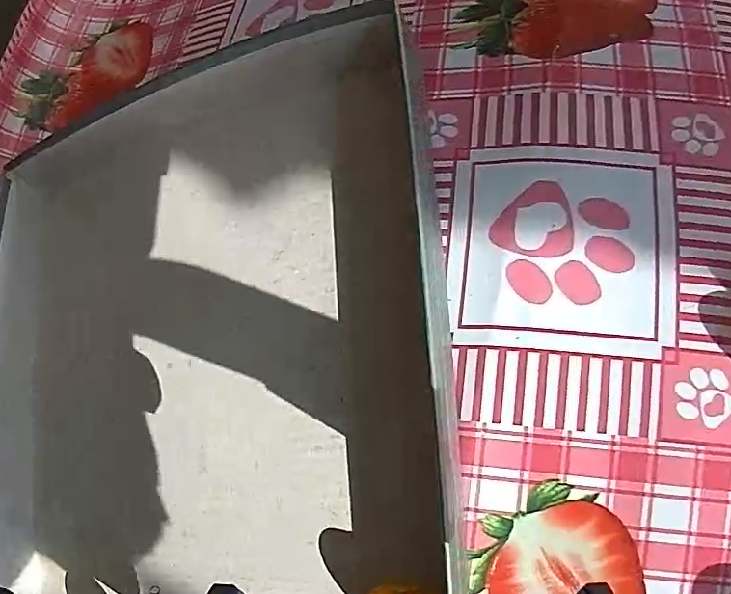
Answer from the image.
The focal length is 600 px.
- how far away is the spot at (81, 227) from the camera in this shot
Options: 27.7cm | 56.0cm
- 27.7cm
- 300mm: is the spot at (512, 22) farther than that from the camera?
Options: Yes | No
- No
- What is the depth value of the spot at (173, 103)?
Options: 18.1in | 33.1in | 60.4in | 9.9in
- 9.9in
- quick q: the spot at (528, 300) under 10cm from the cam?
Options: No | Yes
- No
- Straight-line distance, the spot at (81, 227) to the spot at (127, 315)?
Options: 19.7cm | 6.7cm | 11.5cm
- 6.7cm
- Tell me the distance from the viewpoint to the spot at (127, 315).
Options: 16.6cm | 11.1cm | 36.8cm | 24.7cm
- 24.7cm
